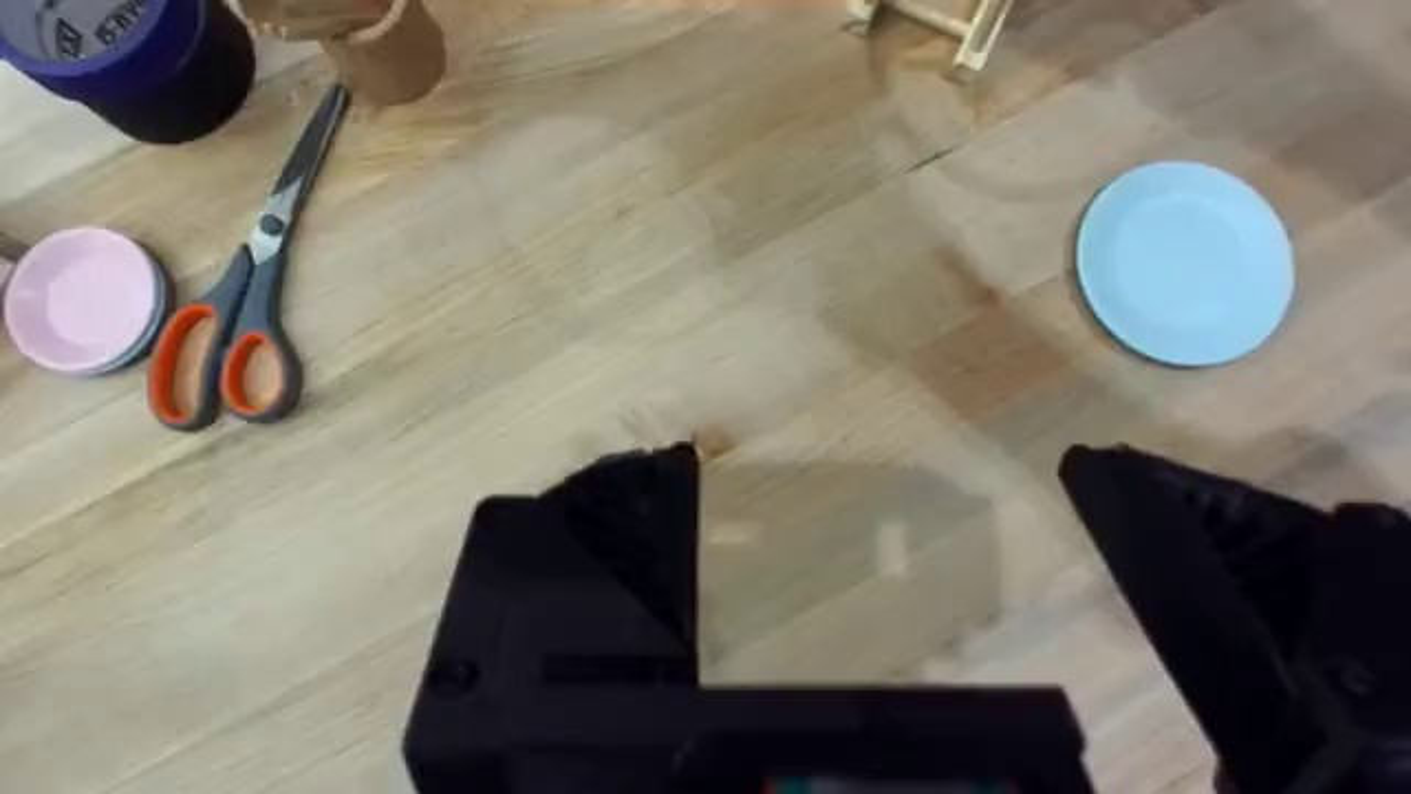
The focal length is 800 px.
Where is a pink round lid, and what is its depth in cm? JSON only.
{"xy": [82, 298], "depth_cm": 43.5}
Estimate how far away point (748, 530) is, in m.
0.418
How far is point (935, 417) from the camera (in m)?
0.427
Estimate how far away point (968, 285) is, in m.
0.439
